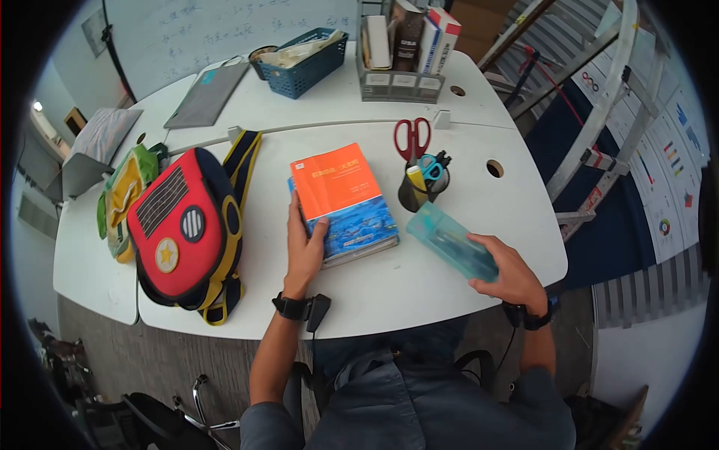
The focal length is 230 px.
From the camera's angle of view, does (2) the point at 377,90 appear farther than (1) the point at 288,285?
Yes

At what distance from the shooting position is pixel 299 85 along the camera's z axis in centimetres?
55.2

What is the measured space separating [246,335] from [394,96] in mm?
714

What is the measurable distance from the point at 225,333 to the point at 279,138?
0.48 m

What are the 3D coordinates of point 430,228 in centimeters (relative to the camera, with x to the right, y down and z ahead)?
(11.4, 1.5, 39.5)

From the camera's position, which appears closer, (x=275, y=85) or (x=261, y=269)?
(x=261, y=269)

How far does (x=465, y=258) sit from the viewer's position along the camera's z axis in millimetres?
374

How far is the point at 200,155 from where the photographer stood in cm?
35.5

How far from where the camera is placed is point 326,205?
41.3 cm

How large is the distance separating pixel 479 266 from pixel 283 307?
34.1cm

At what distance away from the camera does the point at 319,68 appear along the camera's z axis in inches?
22.42

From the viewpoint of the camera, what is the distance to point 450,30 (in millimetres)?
385

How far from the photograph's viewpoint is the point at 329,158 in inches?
17.61

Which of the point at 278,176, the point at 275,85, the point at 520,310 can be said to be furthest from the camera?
the point at 275,85

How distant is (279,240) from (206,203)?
18.1 cm

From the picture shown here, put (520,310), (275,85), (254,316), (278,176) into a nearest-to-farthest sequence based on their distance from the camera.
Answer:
(520,310)
(254,316)
(278,176)
(275,85)

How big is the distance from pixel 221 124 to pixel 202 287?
1.579 ft

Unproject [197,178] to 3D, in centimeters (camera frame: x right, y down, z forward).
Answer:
(-29.0, -7.2, 31.7)

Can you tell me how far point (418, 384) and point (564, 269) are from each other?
496 mm

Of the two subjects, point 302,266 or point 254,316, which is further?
point 254,316

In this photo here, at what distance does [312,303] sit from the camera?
0.37 meters

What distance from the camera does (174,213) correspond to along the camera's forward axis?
0.31 meters

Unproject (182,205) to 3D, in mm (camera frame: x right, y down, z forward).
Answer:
(-323, -26, 312)
